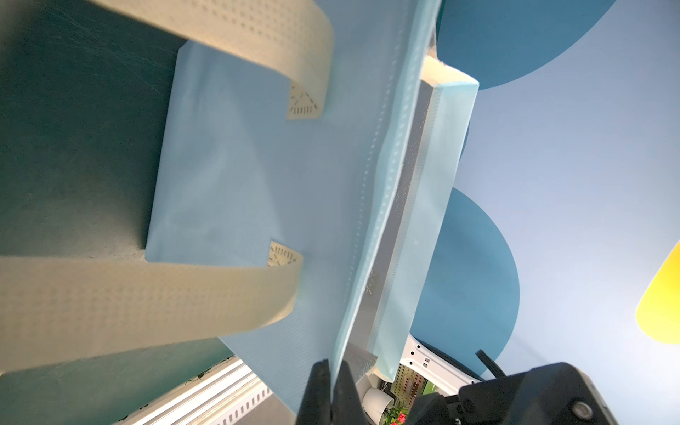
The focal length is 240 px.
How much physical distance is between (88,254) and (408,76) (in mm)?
319

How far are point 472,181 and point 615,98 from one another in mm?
268

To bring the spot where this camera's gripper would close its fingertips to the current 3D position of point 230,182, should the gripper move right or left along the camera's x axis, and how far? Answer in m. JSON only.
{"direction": "left", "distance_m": 0.061}

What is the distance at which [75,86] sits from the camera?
7.80 inches

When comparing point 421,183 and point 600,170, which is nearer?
point 421,183

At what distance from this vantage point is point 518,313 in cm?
60.8

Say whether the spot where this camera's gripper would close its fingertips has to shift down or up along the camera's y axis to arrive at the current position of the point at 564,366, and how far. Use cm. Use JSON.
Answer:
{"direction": "down", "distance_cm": 3.0}

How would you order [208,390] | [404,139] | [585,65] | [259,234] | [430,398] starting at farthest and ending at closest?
[585,65], [208,390], [430,398], [259,234], [404,139]

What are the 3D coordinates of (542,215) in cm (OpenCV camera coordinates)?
(47.0, -1.9, 54.1)

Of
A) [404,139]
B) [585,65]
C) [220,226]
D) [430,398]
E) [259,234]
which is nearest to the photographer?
[404,139]

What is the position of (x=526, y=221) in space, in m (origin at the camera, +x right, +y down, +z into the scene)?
(0.451, -0.008, 0.562)

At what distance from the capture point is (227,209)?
0.139 m

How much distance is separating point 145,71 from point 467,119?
299 mm

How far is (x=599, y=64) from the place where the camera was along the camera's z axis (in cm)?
44.7

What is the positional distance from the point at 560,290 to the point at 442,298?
0.275 m

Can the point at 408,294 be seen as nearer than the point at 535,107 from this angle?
Yes

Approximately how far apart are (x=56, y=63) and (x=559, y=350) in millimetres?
934

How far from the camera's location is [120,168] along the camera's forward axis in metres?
0.232

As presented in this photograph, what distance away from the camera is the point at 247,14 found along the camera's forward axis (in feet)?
0.222

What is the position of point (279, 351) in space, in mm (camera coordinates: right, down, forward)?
(-26, 56, 112)

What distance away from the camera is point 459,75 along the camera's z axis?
0.194 meters

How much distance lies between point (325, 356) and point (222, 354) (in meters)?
0.383

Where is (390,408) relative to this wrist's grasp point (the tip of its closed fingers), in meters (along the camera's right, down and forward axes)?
(0.190, 0.545, 0.726)

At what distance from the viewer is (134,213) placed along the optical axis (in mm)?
250

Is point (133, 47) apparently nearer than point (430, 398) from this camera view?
No

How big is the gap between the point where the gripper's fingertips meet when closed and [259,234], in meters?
0.064

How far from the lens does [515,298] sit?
0.607 meters
